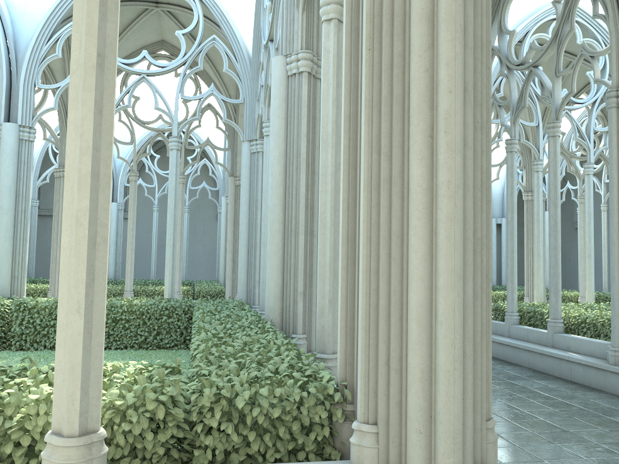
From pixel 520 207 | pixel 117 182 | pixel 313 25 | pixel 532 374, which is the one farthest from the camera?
pixel 520 207

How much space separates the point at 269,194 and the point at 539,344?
565cm

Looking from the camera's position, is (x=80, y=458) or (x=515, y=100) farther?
(x=515, y=100)

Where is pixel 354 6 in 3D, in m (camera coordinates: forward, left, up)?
(3.25, -0.26, 1.32)

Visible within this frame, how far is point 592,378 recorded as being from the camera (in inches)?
302

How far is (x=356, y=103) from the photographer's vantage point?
322cm

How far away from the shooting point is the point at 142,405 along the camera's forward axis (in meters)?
2.94

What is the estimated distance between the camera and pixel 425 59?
2.69 m

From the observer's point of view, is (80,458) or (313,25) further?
(313,25)

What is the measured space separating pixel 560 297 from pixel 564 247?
21362 millimetres

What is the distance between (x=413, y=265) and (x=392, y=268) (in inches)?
4.2

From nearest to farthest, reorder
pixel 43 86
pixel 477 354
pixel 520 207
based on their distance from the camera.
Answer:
pixel 477 354 → pixel 43 86 → pixel 520 207

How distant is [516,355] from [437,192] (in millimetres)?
7813

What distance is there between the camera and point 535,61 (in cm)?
988

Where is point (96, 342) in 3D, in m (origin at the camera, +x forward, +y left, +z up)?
(2.50, 0.96, -0.50)

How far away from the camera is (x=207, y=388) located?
293 centimetres

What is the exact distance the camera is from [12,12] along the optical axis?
1106 cm

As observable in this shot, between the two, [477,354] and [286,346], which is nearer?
[477,354]

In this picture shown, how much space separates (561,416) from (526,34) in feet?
30.9

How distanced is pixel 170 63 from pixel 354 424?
9725 mm

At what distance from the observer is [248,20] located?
1242 centimetres

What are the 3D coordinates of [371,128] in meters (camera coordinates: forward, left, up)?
(2.81, -0.31, 0.52)

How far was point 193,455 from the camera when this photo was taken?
9.78ft
